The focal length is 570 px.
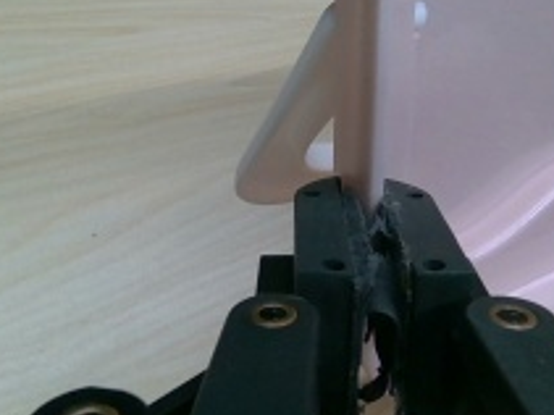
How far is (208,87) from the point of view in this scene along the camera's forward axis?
341 millimetres

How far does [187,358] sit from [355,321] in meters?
0.18

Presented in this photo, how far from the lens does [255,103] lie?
1.133 ft

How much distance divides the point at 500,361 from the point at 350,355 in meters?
0.02

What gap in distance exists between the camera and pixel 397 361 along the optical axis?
86 millimetres

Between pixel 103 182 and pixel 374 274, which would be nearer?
pixel 374 274

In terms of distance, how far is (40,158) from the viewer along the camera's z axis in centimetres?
28.3

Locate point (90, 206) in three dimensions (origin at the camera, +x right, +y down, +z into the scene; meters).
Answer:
(-0.088, -0.001, 0.276)

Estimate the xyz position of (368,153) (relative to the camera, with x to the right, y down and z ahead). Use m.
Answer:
(0.019, -0.011, 0.114)

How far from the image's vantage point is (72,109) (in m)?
0.31

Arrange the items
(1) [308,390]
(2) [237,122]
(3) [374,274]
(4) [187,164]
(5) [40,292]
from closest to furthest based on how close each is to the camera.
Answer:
(1) [308,390], (3) [374,274], (5) [40,292], (4) [187,164], (2) [237,122]

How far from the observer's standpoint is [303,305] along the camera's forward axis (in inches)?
2.96

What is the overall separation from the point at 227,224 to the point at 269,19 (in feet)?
0.58

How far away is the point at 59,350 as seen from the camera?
0.772 feet

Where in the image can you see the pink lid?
[542,43]

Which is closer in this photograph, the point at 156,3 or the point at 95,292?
the point at 95,292

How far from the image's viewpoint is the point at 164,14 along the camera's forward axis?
1.210 feet

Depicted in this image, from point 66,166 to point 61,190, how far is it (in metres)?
0.01
